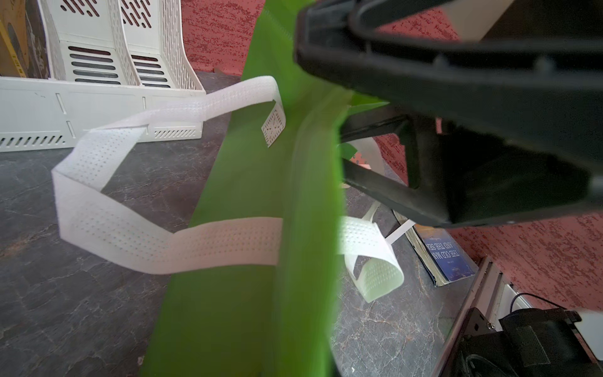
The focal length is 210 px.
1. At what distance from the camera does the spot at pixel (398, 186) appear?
9.8 centimeters
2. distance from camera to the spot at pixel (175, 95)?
30.7 centimeters
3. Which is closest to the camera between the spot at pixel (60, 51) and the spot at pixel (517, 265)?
the spot at pixel (60, 51)
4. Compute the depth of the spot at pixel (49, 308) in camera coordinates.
19.2 centimeters
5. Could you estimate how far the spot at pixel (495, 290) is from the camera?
49.2 centimeters
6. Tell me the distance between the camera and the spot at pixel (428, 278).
42.3 centimeters
